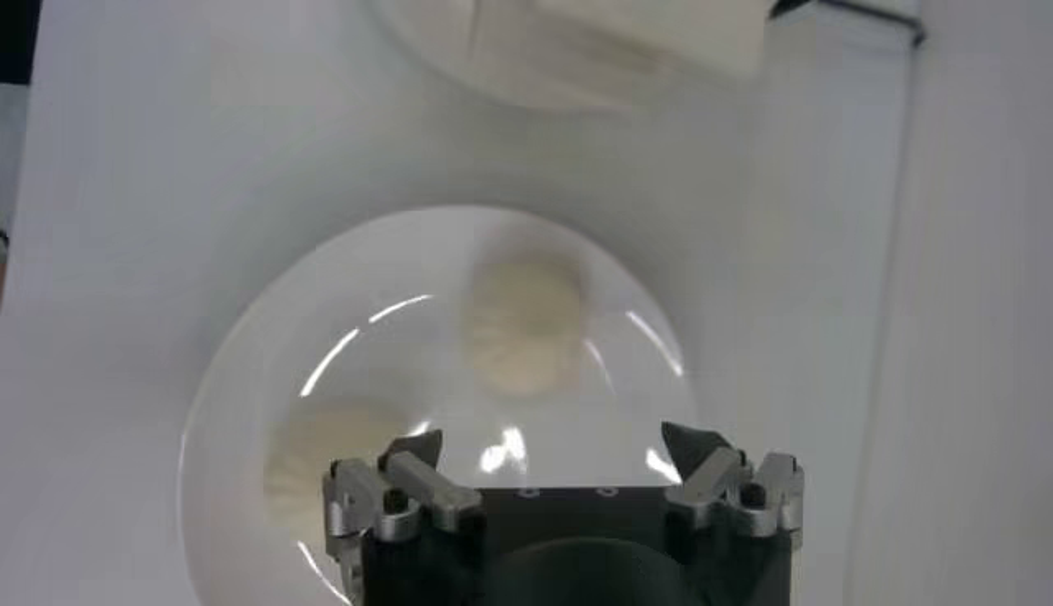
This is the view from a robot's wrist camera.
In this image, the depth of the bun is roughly 14.0in.
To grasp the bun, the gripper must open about 3.3in.
